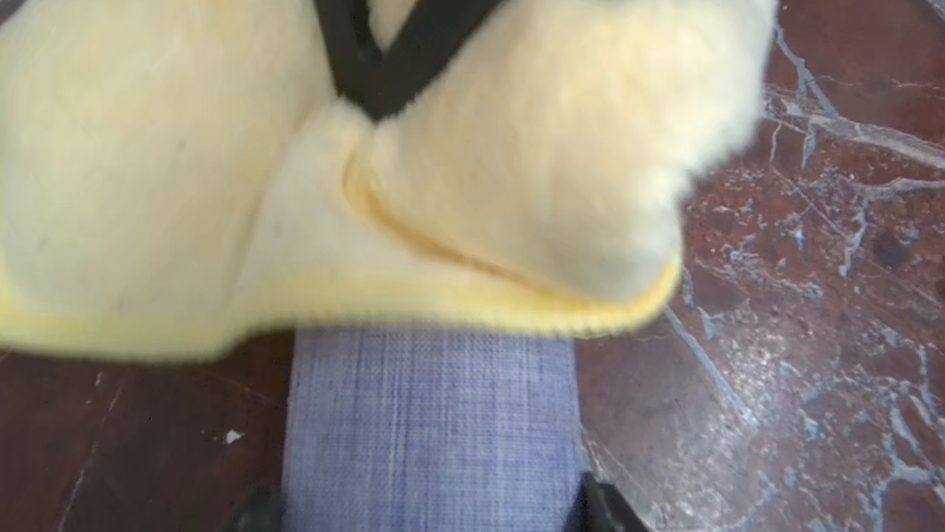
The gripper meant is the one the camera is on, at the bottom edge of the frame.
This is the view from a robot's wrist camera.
- Across and up/down, how far is the blue-grey fabric eyeglass case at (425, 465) from where the TCP is pointing? Answer in inches. Number only. Use signs: + is right and up.
= (-0.1, +0.6)
- How far is it from the fingertips to the fluffy yellow cloth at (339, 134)? Answer in inches. Number only.
= 2.8
- What distance separates the blue-grey fabric eyeglass case from the camera? Answer in inches. Number only.
= 3.4
